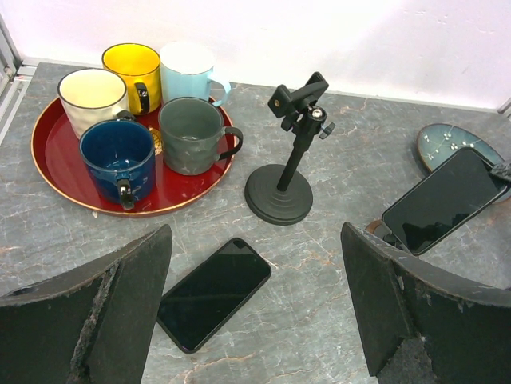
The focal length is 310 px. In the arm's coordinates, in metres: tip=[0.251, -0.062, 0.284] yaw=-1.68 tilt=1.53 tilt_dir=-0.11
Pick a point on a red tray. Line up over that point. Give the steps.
Red tray: pixel (56, 152)
Spot straight below the gripper: (210, 348)
Offset right in the image ≈ -0.258 m
Offset up in the image ≈ 0.255 m
Image right, in the arm's axes = (cos(yaw), sin(yaw)) = (cos(-1.68), sin(-1.68)) = (-0.109, -0.994)
Image up, in the arm's axes = (-sin(yaw), cos(yaw)) = (0.994, -0.109)
Move = offset right · image right + offset up · image up = -0.258 · (-0.109, -0.994) + 0.255 · (0.994, -0.109) = (0.282, 0.229) m
Goal = tip + move = (0.251, -0.062) + (0.282, 0.229) = (0.533, 0.167) m
Length of the move = √(0.282² + 0.229²) = 0.363 m
Already lined up (within 0.02 m)? 0.363 ≥ 0.02, so no
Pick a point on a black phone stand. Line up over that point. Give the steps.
Black phone stand: pixel (277, 191)
Spot straight below the gripper: (210, 348)
Offset right in the image ≈ 0.081 m
Offset up in the image ≈ 0.225 m
Image right, in the arm's axes = (cos(yaw), sin(yaw)) = (cos(-1.68), sin(-1.68)) = (-0.109, -0.994)
Image up, in the arm's axes = (-sin(yaw), cos(yaw)) = (0.994, -0.109)
Move = offset right · image right + offset up · image up = 0.081 · (-0.109, -0.994) + 0.225 · (0.994, -0.109) = (0.215, -0.105) m
Goal = tip + move = (0.251, -0.062) + (0.215, -0.105) = (0.466, -0.167) m
Length of the move = √(0.215² + (-0.105)²) = 0.239 m
Already lined up (within 0.02 m)? 0.239 ≥ 0.02, so no
